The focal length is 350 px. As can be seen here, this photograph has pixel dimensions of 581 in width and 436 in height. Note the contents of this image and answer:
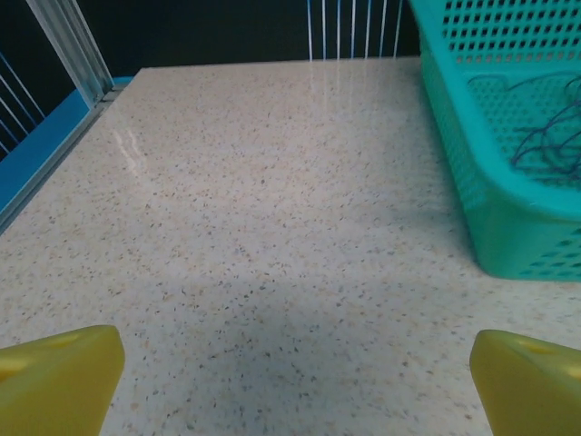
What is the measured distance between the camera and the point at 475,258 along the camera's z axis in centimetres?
24.3

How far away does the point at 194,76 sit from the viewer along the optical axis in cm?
47.8

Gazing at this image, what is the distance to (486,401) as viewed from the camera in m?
0.088

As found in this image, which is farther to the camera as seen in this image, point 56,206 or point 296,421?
point 56,206

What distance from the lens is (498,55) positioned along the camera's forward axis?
1.301ft

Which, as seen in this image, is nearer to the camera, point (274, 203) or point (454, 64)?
point (454, 64)

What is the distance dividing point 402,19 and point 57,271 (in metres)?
0.457

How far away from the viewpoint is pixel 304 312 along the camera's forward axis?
22.8 cm

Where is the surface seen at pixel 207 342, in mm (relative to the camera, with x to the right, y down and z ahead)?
(-52, 78, 220)

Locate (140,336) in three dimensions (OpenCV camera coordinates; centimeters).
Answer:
(-9.7, 7.7, 22.6)

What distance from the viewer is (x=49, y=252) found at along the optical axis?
0.283 metres

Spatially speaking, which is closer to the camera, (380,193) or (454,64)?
(454,64)

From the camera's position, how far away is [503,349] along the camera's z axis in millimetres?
80

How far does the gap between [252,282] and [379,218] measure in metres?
0.110

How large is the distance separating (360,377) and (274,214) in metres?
0.140

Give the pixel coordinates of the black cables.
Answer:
(536,141)

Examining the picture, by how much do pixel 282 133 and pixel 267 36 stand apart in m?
0.180

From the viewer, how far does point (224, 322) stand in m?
0.228
